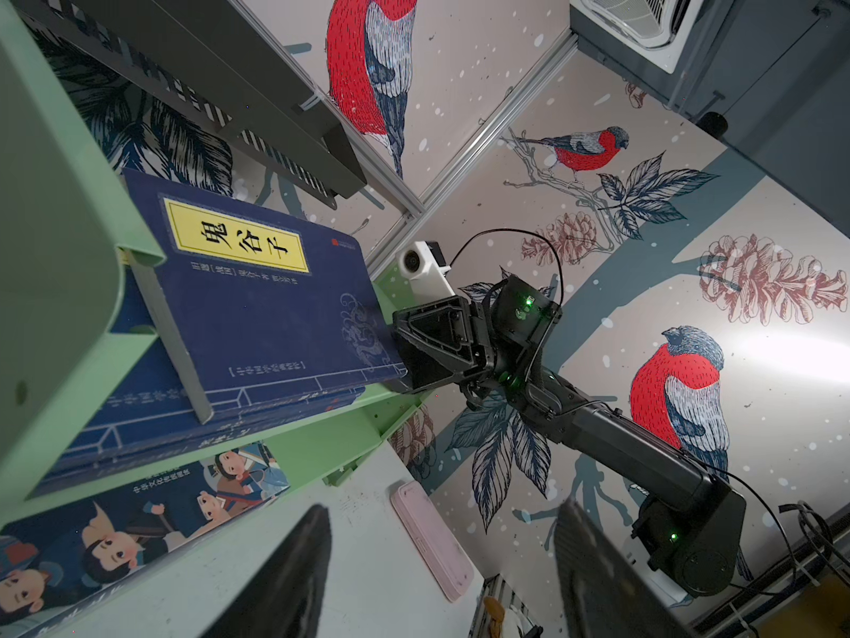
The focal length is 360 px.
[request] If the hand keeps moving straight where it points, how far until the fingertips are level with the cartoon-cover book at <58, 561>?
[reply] 59 mm or so.
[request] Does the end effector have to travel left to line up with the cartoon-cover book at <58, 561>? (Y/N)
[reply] Y
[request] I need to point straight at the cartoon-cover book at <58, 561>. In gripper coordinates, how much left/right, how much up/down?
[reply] Go 207 mm left and 114 mm down.
